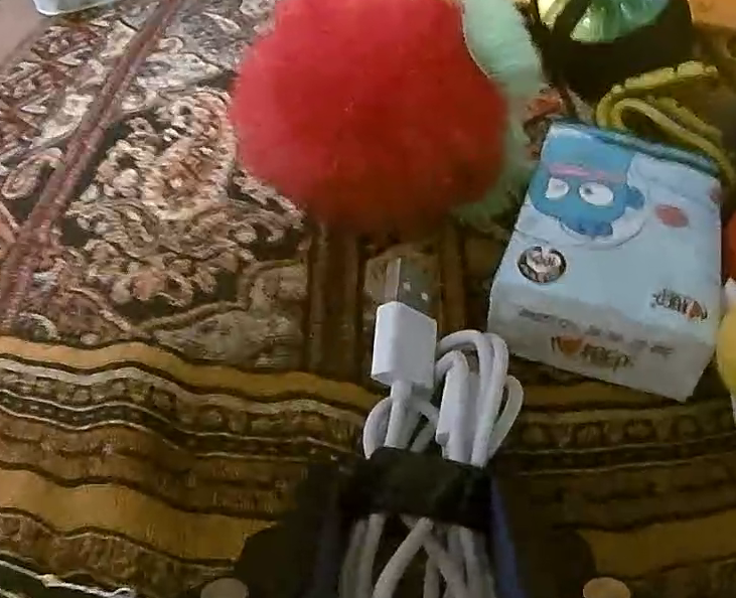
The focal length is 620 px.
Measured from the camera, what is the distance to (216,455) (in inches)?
5.29

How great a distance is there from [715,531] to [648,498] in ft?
0.06

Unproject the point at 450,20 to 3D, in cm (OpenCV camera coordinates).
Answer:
(1.8, -6.5, 13.3)

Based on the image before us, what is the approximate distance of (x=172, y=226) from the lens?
18.2 cm

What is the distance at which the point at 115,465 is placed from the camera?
0.13 metres

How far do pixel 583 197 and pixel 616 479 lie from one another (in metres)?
0.07

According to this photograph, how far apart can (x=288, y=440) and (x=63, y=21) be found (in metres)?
0.30

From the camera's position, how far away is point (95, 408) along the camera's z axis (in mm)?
142

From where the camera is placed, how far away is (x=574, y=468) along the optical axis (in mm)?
128

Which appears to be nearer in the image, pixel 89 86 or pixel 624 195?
pixel 624 195

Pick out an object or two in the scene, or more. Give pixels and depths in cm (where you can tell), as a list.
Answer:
- green window (607, 2)
- red fluffy pom-pom (371, 103): 13.4 cm
- coiled white USB cable (431, 546)
- blue tissue pack (607, 264): 13.0 cm

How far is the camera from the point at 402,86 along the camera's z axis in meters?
0.13

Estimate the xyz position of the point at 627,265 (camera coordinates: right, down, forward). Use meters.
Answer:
(0.058, -0.008, 0.130)

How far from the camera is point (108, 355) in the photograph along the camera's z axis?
152 mm

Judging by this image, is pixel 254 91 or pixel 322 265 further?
pixel 322 265

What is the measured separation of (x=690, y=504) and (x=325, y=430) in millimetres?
85

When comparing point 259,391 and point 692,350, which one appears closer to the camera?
point 692,350

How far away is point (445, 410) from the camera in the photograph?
4.65 inches
